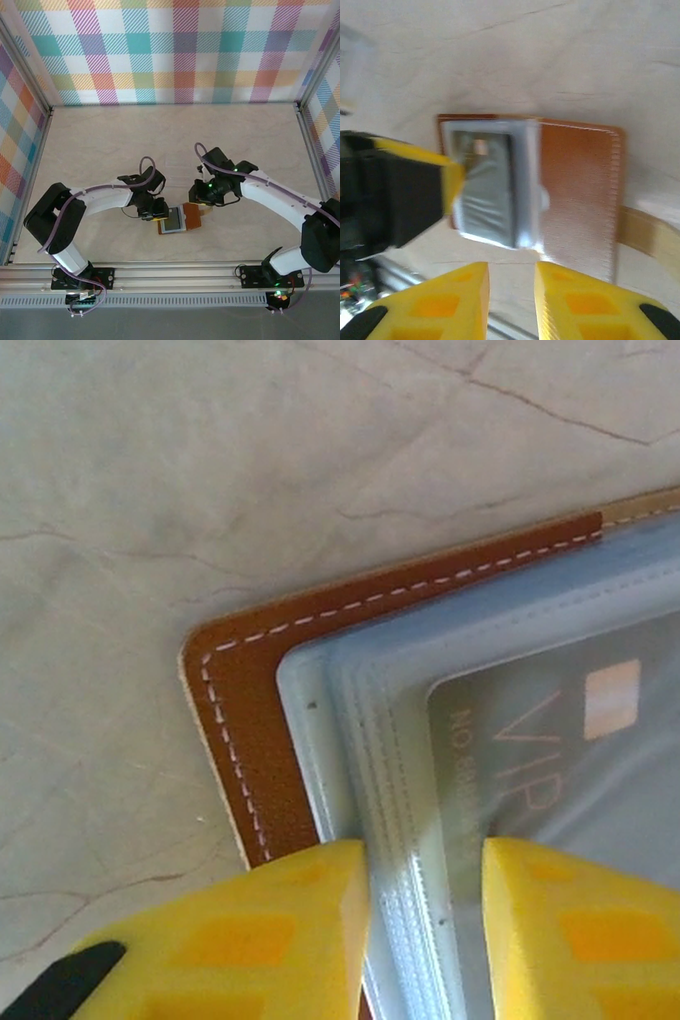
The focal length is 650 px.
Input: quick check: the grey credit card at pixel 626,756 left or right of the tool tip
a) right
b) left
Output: a
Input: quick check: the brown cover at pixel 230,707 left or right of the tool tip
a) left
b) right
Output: a
